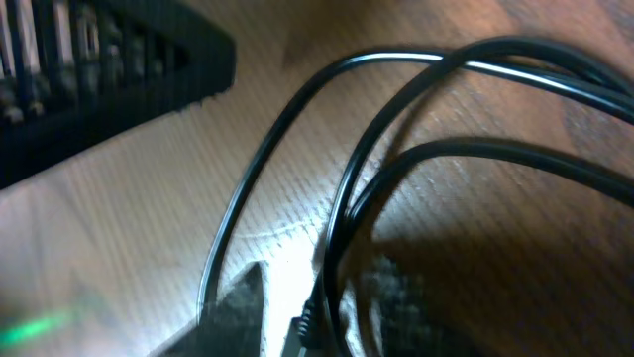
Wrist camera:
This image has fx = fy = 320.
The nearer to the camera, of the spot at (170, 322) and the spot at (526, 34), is the spot at (526, 34).
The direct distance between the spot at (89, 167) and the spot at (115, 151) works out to 2.5 centimetres.
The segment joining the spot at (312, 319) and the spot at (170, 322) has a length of 7.9 centimetres.
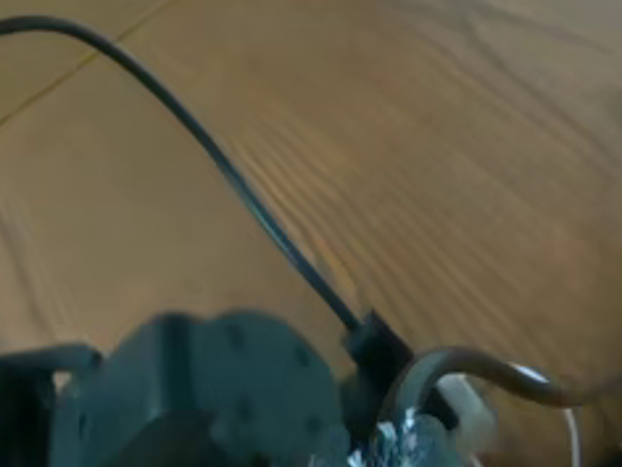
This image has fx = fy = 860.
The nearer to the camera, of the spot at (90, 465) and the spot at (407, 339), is the spot at (90, 465).
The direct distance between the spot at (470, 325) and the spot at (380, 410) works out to 22.2 centimetres.
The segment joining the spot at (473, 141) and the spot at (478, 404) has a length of 34.2 centimetres.
